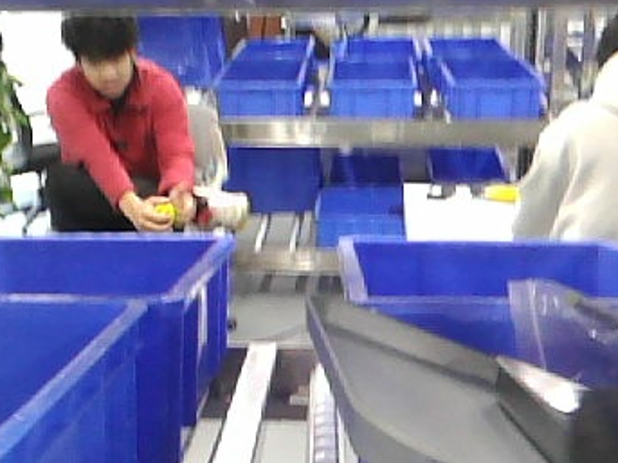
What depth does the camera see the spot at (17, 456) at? It's roughly 440 mm from the lens.
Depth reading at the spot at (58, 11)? Estimated at 1049 mm.
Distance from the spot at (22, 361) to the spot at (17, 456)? The distance is about 348 mm.
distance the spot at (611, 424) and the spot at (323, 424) I'd say 785 mm.
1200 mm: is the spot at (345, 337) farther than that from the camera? no
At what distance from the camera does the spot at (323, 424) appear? I'd say 882 mm.
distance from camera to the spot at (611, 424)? I'd estimate 115 mm.
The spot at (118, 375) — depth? I'd say 648 mm.
